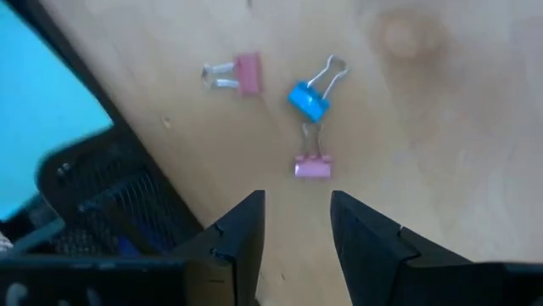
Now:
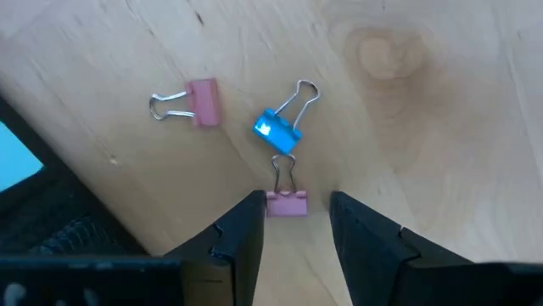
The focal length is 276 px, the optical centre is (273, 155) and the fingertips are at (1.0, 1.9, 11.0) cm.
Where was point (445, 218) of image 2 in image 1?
[453, 193]
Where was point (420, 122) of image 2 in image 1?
[436, 98]
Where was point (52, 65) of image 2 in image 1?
[126, 41]
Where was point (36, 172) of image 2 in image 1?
[105, 127]
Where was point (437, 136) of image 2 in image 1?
[450, 112]
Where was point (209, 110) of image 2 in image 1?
[252, 81]
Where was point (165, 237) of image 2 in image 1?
[205, 198]
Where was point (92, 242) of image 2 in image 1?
[144, 193]
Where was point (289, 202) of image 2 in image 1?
[315, 165]
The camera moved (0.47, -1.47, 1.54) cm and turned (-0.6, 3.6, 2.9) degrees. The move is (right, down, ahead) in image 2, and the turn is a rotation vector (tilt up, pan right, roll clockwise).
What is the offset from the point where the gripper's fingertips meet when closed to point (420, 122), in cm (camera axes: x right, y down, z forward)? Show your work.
Same point in image 1: (436, 98)
Lens distortion: small
Corrected for the turn = (436, 98) rotated by (0.6, -3.6, -2.9) degrees = (411, 89)
Parallax in y = 89 - 122 = -33 px
Pixels from centre = 89 - 155 = -66 px
Depth = (focal length * move down - pixels from centre * move ahead) / parallax = (276 * (-1.47) - (-66) * 1.54) / (-33) = (-405.72 - (-101.64)) / (-33) = -304.08 / (-33) = 9.2 cm
Right of the camera = (x - centre x) * depth / focal length = (420 - 273) * 9.2 / 276 = 4.9 cm
Down from the camera = (y - centre y) * depth / focal length = (122 - 155) * 9.2 / 276 = -1.1 cm
From the fingertips = (right, down, depth) - fingertips = (4.9, -1.1, 9.2) - (1.0, 1.9, 11.0) = (3.9, -3.0, -1.8) cm
Between the fingers? no
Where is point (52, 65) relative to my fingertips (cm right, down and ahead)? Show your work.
Same point in image 1: (126, 41)
Lens distortion: small
Corrected for the turn = (126, 41) rotated by (0.6, -3.6, -2.9) degrees = (96, 42)
Parallax in x = 96 - 52 = 44 px
Pixels from centre = 96 - 273 = -177 px
Depth = (focal length * move right - pixels from centre * move ahead) / parallax = (276 * 0.47 - (-177) * 1.54) / 44 = (129.72 - (-272.58)) / 44 = 402.3 / 44 = 9.1 cm
Right of the camera: about -7.5 cm
Down from the camera: about -3.0 cm
From the fingertips = (right, down, depth) - fingertips = (-7.5, -3.0, 9.1) - (1.0, 1.9, 11.0) = (-8.5, -4.9, -1.9) cm
Between the fingers? no
